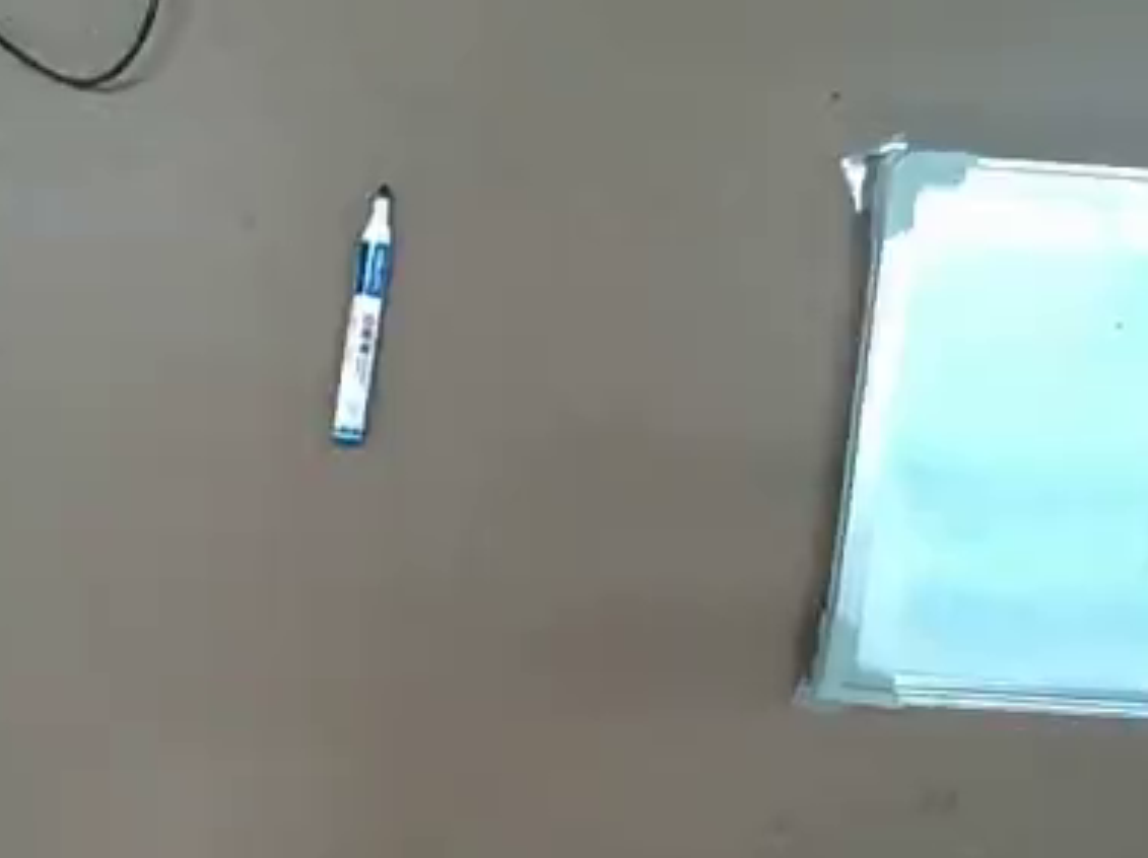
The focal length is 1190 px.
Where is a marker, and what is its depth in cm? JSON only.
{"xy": [376, 244], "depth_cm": 61.6}
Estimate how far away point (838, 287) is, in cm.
62.5
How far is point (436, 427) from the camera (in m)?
0.639
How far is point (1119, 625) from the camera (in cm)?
64.4
